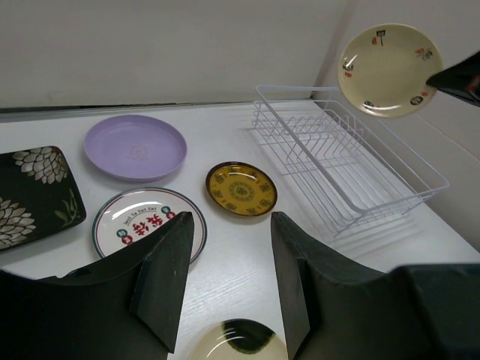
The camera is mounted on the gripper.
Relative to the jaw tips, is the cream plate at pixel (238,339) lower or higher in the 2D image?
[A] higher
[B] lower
B

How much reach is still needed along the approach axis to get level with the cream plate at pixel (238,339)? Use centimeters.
0.5 centimeters

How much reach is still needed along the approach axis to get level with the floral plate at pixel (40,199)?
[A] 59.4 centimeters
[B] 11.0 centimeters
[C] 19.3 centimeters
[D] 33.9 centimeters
C

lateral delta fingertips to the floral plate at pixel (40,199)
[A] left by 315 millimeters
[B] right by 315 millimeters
A

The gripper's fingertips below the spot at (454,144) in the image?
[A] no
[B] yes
B

